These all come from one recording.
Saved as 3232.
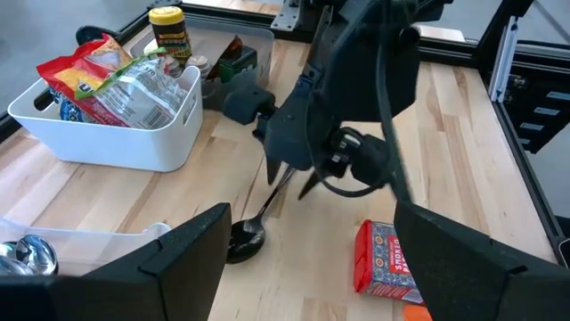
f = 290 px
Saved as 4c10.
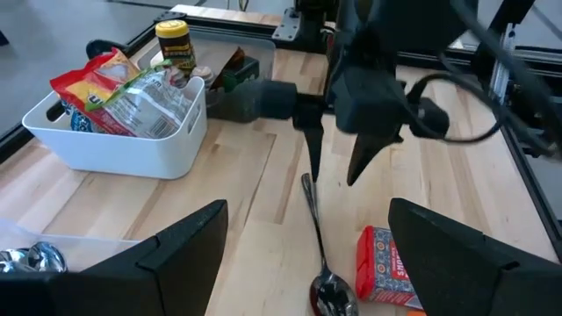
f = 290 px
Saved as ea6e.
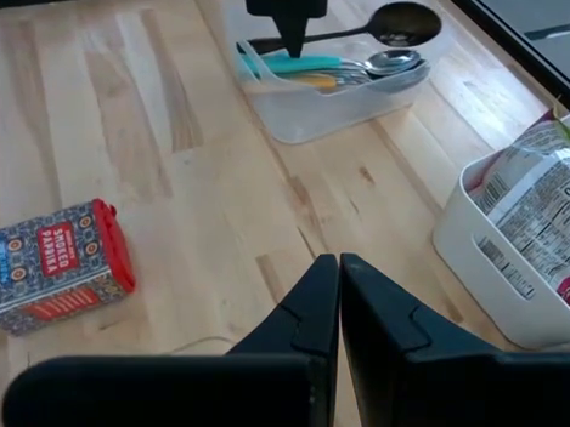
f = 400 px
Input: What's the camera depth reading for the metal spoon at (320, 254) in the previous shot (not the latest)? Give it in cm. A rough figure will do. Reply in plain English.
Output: The metal spoon at (320, 254) in the previous shot (not the latest) sits 32cm from the camera.
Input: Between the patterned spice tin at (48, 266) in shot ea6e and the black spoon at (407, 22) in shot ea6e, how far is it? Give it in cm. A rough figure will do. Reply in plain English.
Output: The actual distance between the black spoon at (407, 22) in shot ea6e and the patterned spice tin at (48, 266) in shot ea6e is close to 39cm.
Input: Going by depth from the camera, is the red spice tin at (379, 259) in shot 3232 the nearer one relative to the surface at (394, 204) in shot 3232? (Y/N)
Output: Y
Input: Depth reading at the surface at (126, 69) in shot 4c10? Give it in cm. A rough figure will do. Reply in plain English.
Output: Relative to the camera, the surface at (126, 69) in shot 4c10 sits at a depth of 38cm.
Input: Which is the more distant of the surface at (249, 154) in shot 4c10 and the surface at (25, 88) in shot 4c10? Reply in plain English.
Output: Seen from the camera, of the surface at (249, 154) in shot 4c10 and the surface at (25, 88) in shot 4c10 the further one is the surface at (25, 88) in shot 4c10.
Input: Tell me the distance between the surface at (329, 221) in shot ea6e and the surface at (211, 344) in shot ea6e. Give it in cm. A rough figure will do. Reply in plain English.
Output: The 3D distance between the surface at (329, 221) in shot ea6e and the surface at (211, 344) in shot ea6e comes to 14cm.
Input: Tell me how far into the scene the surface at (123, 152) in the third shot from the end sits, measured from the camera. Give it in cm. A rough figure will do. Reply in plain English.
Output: From the lens, the surface at (123, 152) in the third shot from the end is about 35cm away.
